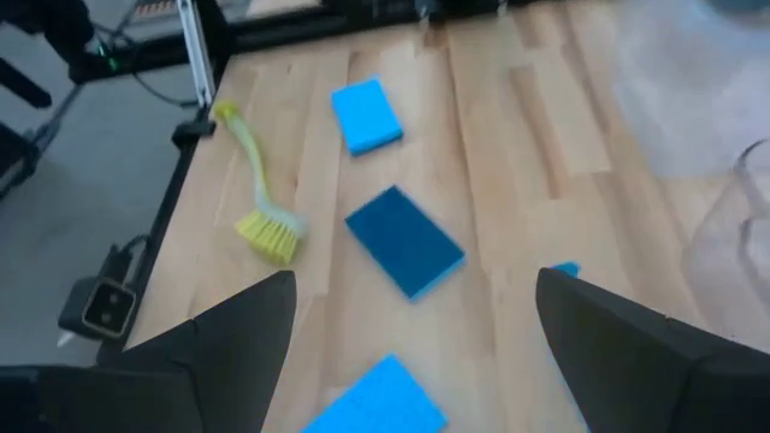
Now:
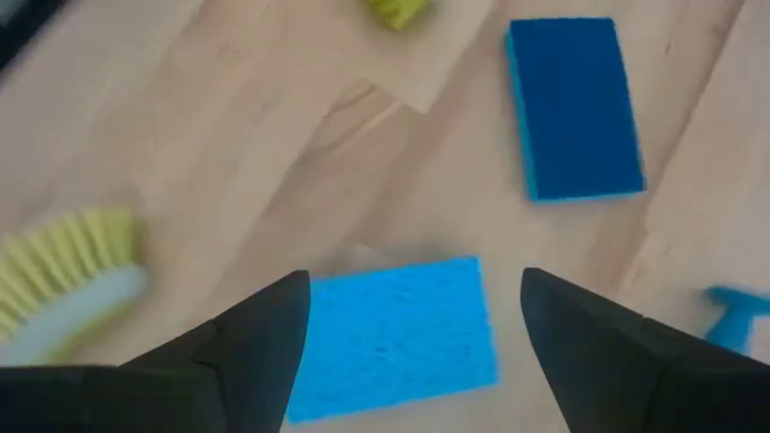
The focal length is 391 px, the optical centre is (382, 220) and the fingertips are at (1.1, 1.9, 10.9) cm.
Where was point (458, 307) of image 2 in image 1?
[398, 388]
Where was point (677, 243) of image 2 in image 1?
[511, 266]
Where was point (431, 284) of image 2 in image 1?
[375, 384]
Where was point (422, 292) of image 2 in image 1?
[373, 392]
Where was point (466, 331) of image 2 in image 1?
[409, 399]
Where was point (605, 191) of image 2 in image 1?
[443, 268]
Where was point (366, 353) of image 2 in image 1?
out of view
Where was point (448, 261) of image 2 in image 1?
[377, 365]
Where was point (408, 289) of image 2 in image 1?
[364, 395]
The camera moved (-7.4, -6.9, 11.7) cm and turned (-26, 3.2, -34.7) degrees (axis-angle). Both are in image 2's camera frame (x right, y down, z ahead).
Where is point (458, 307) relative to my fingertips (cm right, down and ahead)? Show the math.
In image 1: (398, 388)
Lens distortion: small
Without the rotation = (398, 388) rotated by (26, -3.2, 34.7) degrees = (336, 186)
Disparity in x = 336 - 458 = -122 px
Pixels from centre = 336 - 382 = -46 px
Depth = (focal length × move right - pixels from centre × move ahead) / disparity = (391 × (-7.4) - (-46) × 11.7) / (-122) = (-2893.4 - (-538.2)) / (-122) = -2355.2 / (-122) = 19.3 cm
Right of the camera = (x - centre x) × depth / focal length = (458 - 382) × 19.3 / 391 = 3.8 cm
Down from the camera = (y - centre y) × depth / focal length = (307 - 220) × 19.3 / 391 = 4.3 cm
Offset = (right, down, depth) - fingertips = (3.8, 4.3, 19.3) - (1.1, 1.9, 10.9) = (2.7, 2.4, 8.4) cm
Between the fingers? no
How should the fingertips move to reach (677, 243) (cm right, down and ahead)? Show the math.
In image 1: (511, 266)
Lens distortion: small
Without the rotation = (511, 266) rotated by (26, -3.2, 34.7) degrees = (493, 156)
Disparity in x = 493 - 677 = -184 px
Pixels from centre = 493 - 382 = 111 px
Depth = (focal length × move right - pixels from centre × move ahead) / disparity = (391 × (-7.4) - 111 × 11.7) / (-184) = (-2893.4 - 1298.7) / (-184) = -4192.1 / (-184) = 22.8 cm
Right of the camera ≈ 17.4 cm
Down from the camera ≈ 1.4 cm
Offset = (right, down, depth) - fingertips = (17.4, 1.4, 22.8) - (1.1, 1.9, 10.9) = (16.3, -0.5, 11.9) cm
Between the fingers? no
